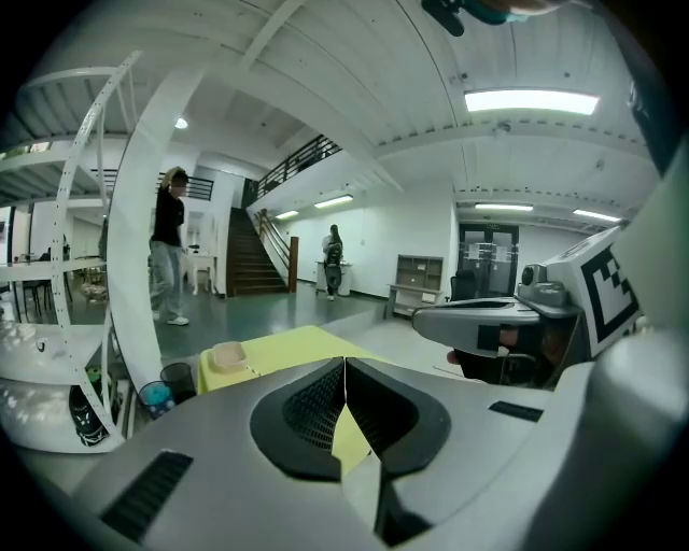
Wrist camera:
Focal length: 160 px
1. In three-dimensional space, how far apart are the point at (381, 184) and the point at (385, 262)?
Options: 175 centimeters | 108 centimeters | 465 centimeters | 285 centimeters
175 centimeters
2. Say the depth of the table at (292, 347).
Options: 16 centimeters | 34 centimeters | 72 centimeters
72 centimeters
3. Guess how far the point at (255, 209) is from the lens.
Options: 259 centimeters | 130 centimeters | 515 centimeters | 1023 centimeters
515 centimeters
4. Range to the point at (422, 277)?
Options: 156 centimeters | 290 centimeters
290 centimeters
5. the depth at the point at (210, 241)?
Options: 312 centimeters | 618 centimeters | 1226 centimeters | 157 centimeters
312 centimeters
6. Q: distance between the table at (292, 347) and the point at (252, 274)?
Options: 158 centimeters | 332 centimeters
332 centimeters
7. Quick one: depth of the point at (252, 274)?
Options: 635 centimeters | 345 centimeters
345 centimeters
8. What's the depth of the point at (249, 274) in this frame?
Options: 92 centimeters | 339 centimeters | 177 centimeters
339 centimeters
